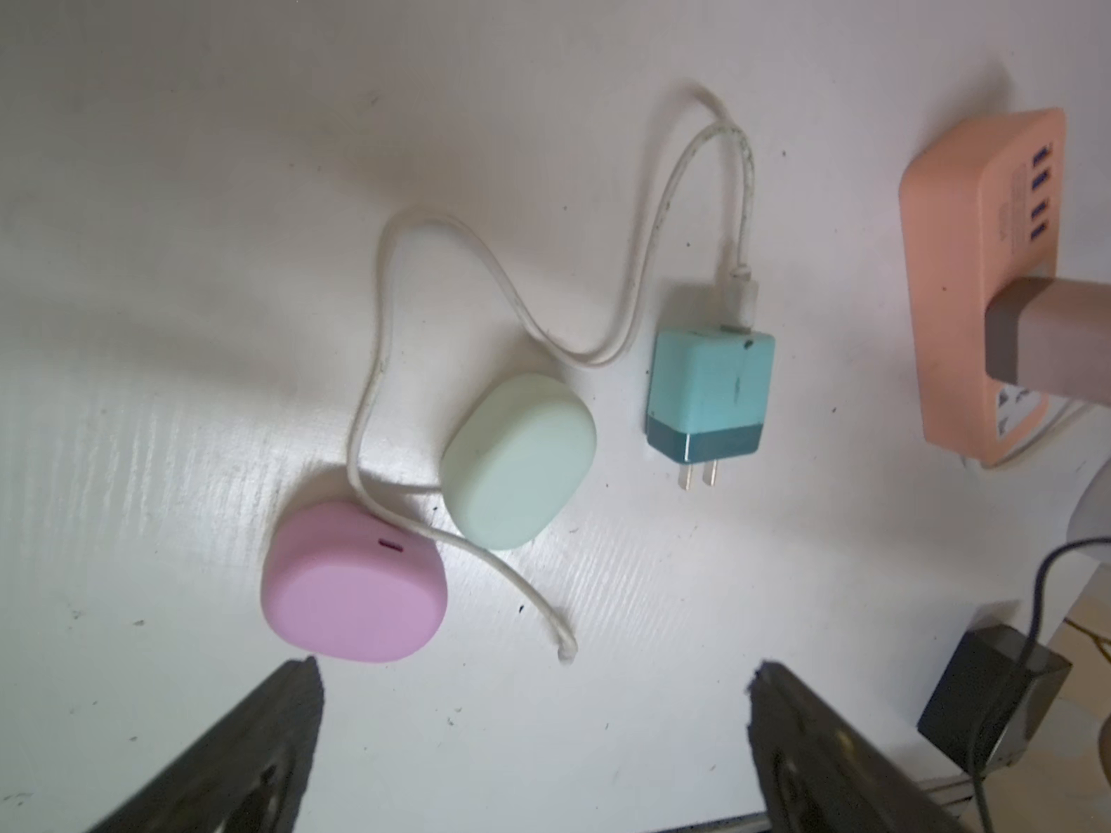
What's the camera depth reading for the pink case in millimeters? Around 142 millimetres.
Let me know whether the pink case exceeds 100 millimetres in width. (Y/N) N
